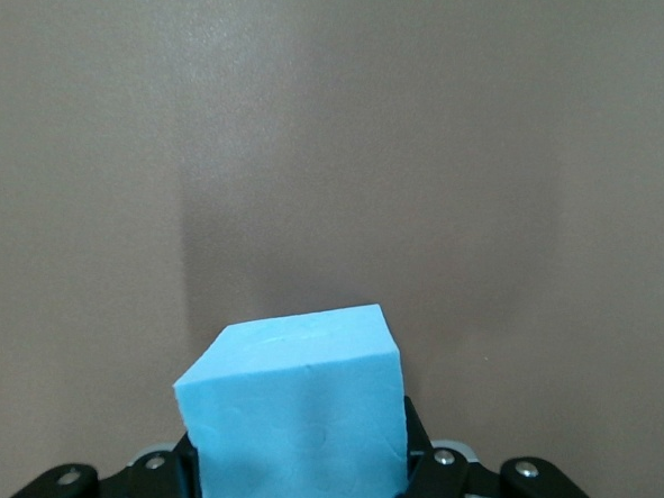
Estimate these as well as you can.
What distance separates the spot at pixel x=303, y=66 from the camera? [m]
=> 0.165
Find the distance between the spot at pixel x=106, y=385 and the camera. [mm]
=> 175
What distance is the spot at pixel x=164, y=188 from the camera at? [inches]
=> 6.6
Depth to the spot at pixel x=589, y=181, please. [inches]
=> 6.7
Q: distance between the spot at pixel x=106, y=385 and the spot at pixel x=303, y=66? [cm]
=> 14.8
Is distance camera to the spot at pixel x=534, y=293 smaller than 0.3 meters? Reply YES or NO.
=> YES
